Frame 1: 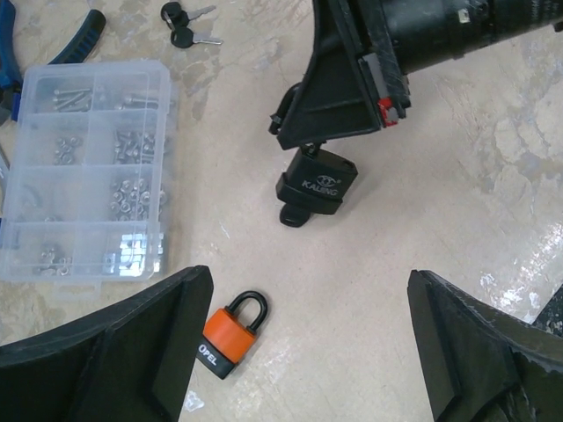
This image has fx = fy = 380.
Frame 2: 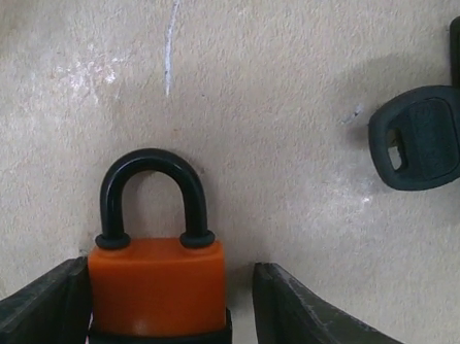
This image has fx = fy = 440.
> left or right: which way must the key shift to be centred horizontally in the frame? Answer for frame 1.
right
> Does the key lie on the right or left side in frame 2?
right
